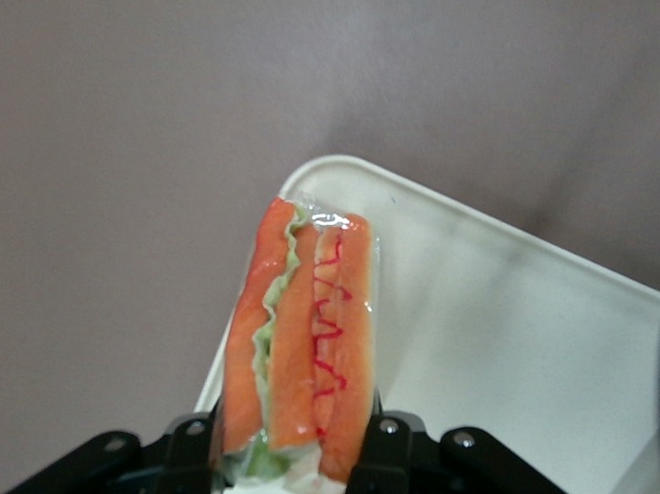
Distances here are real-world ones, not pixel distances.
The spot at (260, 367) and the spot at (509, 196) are 16.0 cm apart.
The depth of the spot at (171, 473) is 8.6 cm.
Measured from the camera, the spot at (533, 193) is 22.3 cm away.
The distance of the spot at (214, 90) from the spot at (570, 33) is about 18.4 cm.
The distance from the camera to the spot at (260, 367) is 13.8 cm.
